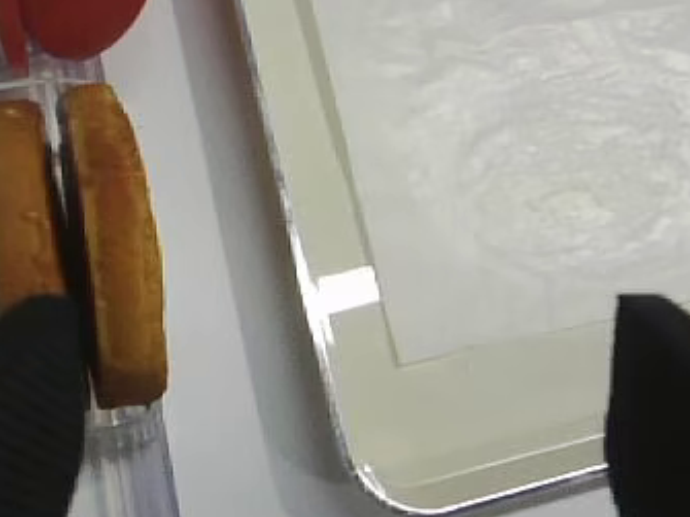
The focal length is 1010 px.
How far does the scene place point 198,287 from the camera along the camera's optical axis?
37.0 centimetres

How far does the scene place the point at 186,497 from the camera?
351 millimetres

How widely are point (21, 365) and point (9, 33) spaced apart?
0.25m

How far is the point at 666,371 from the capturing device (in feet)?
0.34

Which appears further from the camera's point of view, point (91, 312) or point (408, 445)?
point (408, 445)

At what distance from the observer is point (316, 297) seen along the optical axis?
0.36 metres

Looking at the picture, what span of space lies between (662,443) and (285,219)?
0.26 m

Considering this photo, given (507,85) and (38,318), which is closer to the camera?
(38,318)

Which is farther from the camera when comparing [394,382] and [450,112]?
[450,112]

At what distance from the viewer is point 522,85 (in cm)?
41.5

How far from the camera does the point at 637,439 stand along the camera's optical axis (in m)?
0.11

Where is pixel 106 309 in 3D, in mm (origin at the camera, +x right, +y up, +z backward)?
(-63, -13, -270)

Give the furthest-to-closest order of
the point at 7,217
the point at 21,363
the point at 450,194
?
the point at 450,194 → the point at 7,217 → the point at 21,363

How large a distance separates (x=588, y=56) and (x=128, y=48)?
192 millimetres

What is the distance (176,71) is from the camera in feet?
1.28

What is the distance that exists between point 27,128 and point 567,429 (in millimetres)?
222

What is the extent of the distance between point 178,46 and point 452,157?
11.8 centimetres

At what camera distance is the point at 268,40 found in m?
0.40

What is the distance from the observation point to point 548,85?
0.42 meters

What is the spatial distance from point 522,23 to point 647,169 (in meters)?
0.08

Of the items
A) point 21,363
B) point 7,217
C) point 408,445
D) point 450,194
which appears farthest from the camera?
point 450,194

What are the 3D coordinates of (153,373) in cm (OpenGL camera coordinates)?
(-5.3, -3.1, -28.5)

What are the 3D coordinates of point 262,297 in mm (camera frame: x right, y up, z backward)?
(-30, -14, -373)
